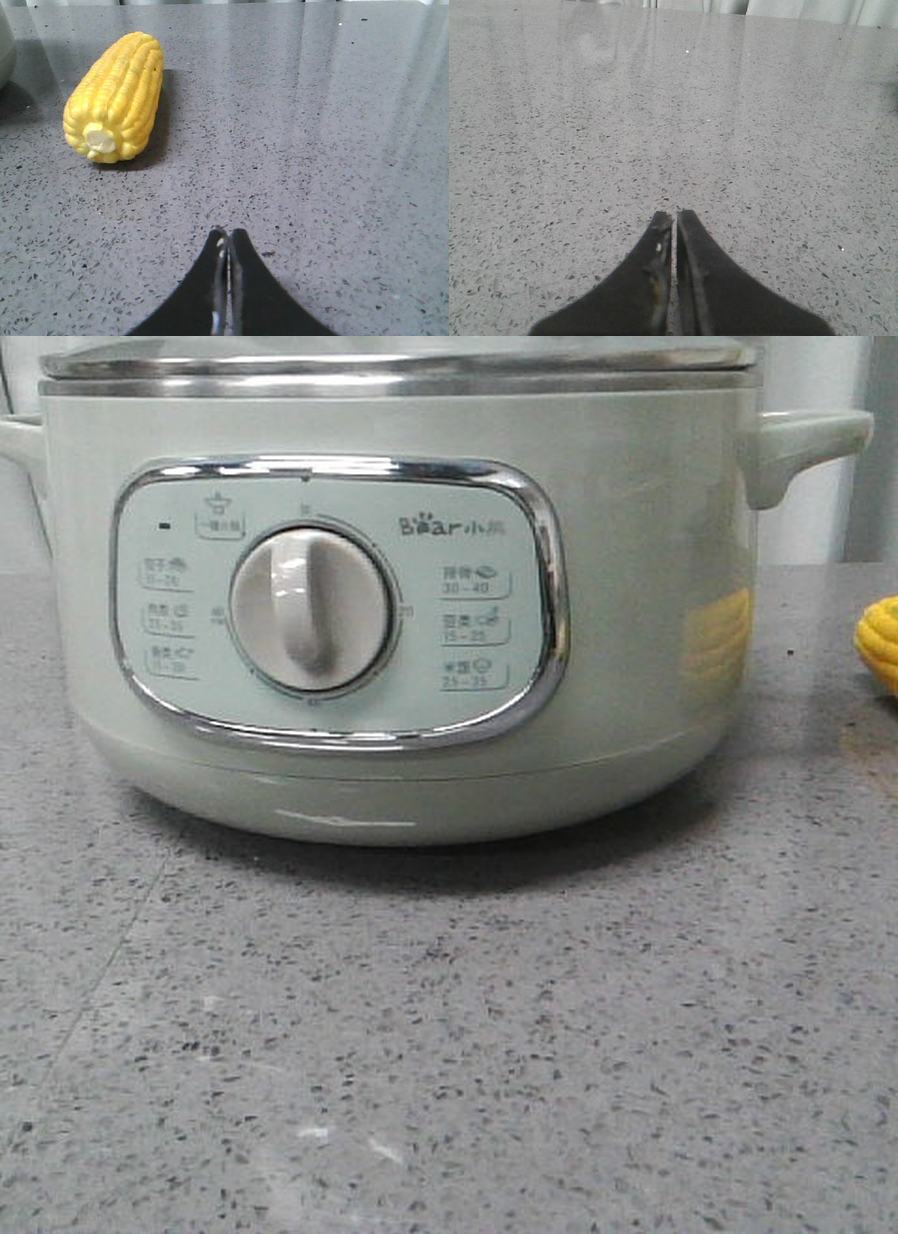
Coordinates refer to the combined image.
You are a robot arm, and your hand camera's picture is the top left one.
Of the pair the corn at (116, 94) and the point at (146, 34), the one farther out is the point at (146, 34).
The vector from the point at (261, 67) to the corn at (116, 94) has a length of 189 millimeters.
The straight-line distance between the point at (149, 30) and the point at (146, 34) is 170 millimeters.
